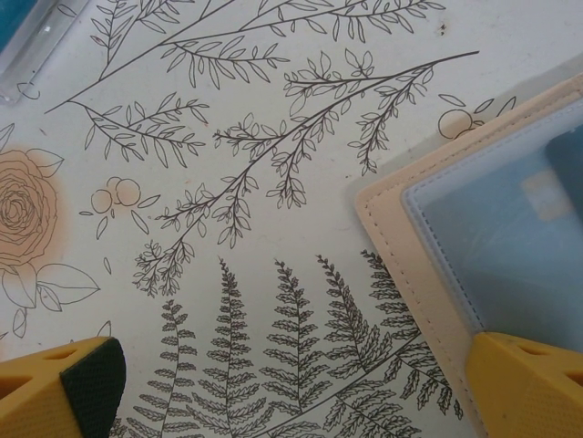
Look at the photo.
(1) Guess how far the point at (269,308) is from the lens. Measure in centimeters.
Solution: 10.9 cm
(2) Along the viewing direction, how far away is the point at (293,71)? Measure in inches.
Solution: 4.2 in
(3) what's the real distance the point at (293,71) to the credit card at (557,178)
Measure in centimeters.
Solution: 7.6 cm
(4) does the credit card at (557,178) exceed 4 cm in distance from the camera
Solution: yes
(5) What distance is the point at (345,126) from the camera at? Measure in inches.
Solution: 4.1 in
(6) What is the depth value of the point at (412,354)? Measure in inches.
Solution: 3.9 in
